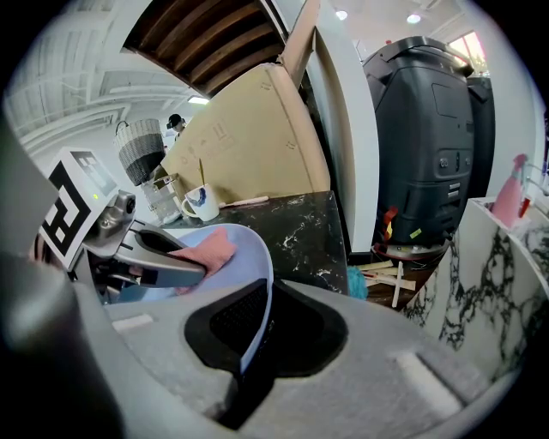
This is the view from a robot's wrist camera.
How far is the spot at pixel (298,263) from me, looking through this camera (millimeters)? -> 148 mm.
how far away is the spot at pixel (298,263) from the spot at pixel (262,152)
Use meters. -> 0.242 m.
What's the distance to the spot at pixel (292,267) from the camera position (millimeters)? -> 144 mm.
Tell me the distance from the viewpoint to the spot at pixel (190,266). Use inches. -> 5.1 in.
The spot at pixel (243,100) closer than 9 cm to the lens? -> No.
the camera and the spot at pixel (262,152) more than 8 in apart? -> Yes.
